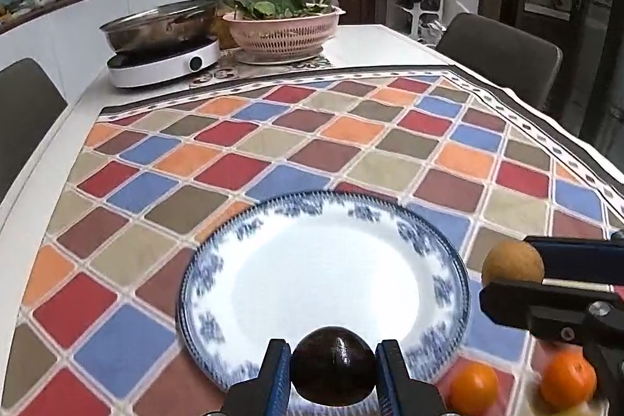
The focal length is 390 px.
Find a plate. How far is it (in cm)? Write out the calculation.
Position in the image: (296, 264)
Endpoints: (181, 293), (467, 282)
Size in the image = √((467 − 181)² + (293 − 282)²) = 286 px
Actual size ≈ 21.6 cm
Distance from the camera = focal length × actual size / size in the image = 390 × 21.6 / 286 = 29.5 cm
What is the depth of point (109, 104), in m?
0.61
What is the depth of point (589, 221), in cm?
36.3
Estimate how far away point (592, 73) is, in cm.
117.1
